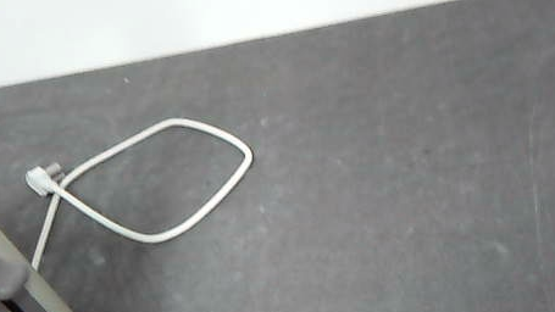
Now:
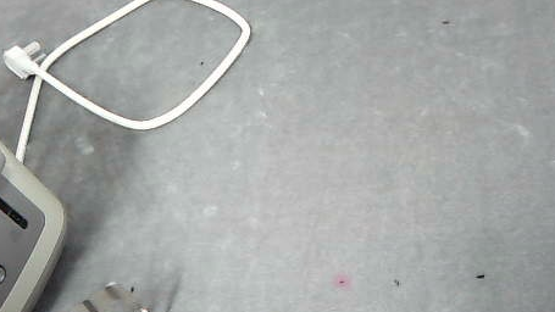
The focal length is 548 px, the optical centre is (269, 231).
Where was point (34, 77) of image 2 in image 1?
[53, 194]
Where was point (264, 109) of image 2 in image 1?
[264, 224]
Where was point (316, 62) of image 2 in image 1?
[311, 184]
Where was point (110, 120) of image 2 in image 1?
[121, 233]
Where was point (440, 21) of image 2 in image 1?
[422, 150]
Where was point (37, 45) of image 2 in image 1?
[57, 166]
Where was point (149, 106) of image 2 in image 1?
[159, 221]
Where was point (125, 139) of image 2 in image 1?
[134, 252]
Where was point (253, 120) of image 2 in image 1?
[254, 234]
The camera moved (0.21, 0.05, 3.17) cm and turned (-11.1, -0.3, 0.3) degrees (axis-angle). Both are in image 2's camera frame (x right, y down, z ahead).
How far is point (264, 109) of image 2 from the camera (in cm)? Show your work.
In image 1: (264, 224)
Lens distortion: small
Without the rotation = (264, 224) rotated by (11.1, 0.3, -0.3) degrees = (266, 116)
Shift in y = 116 − 109 = 7 px, too small to triangulate
Depth by eye ≈ 47.9 cm
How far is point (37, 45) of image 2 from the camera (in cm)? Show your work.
In image 1: (57, 166)
Lens distortion: small
Without the rotation = (57, 166) rotated by (11.1, 0.3, -0.3) degrees = (51, 56)
Shift in x = 51 − 37 = 14 px
Pixels from centre = 51 − 269 = -218 px
Depth = (focal length × move right − pixels from centre × move ahead) ÷ shift = (548 × 0.21 − (-218) × 3.17) ÷ 14 = (115.08 − (-691.06)) ÷ 14 = 806.14 ÷ 14 = 57.6 cm
